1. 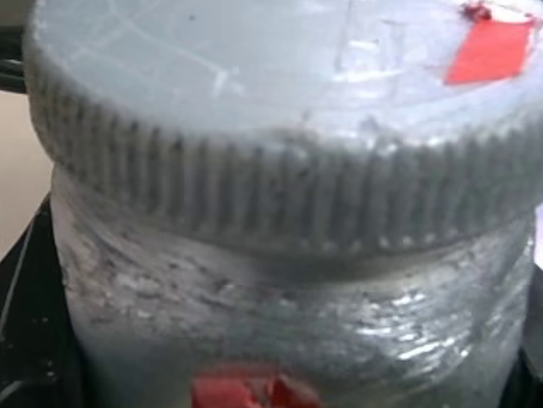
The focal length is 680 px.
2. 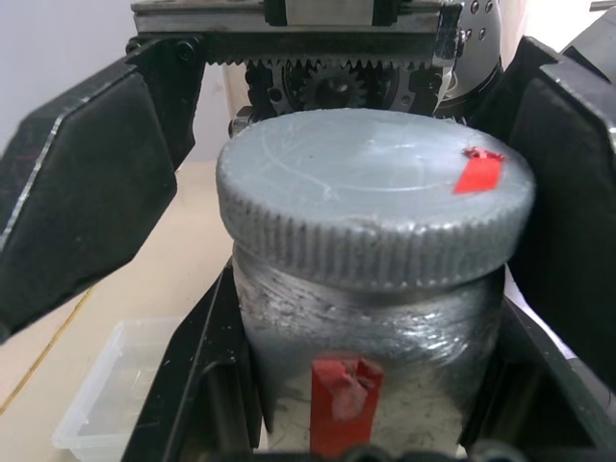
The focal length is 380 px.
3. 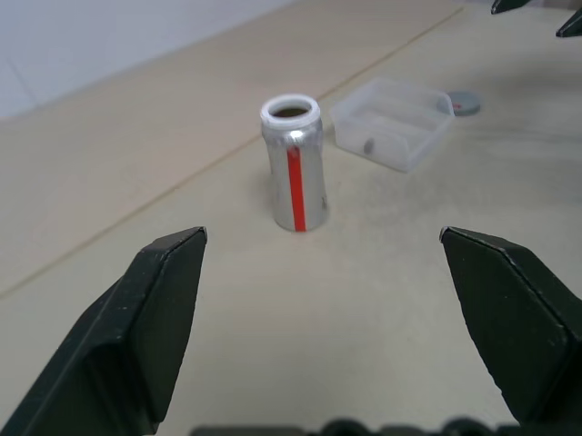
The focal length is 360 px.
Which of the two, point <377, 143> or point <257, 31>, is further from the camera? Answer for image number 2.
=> point <257, 31>
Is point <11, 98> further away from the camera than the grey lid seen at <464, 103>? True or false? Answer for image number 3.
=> true
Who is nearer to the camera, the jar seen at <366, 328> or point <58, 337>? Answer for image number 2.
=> the jar seen at <366, 328>
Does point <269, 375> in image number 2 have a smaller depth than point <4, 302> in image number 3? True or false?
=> true
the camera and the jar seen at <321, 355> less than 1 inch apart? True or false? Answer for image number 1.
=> false
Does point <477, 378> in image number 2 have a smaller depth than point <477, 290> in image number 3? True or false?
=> true
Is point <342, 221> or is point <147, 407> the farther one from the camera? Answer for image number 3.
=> point <342, 221>
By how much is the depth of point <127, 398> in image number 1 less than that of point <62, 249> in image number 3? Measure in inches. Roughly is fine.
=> 10 inches
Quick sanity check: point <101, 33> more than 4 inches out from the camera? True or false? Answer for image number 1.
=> false
